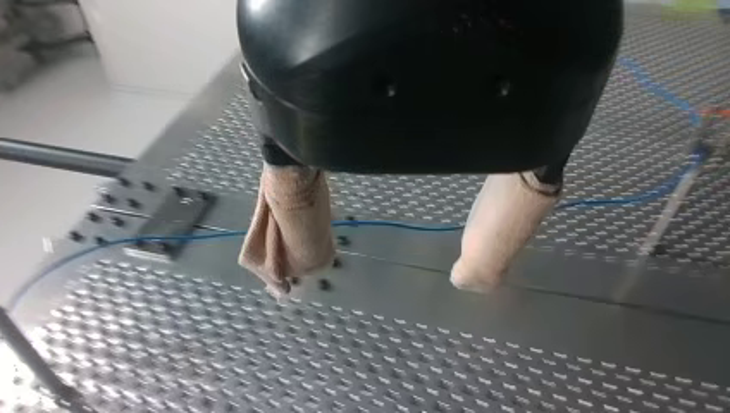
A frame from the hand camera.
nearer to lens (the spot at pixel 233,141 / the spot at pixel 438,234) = the spot at pixel 438,234
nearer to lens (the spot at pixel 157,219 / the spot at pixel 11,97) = the spot at pixel 157,219
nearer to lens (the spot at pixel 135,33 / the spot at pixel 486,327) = the spot at pixel 486,327
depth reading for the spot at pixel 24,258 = 1481 mm
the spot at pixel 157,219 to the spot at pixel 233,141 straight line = 156 mm
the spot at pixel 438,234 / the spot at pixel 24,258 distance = 1406 mm
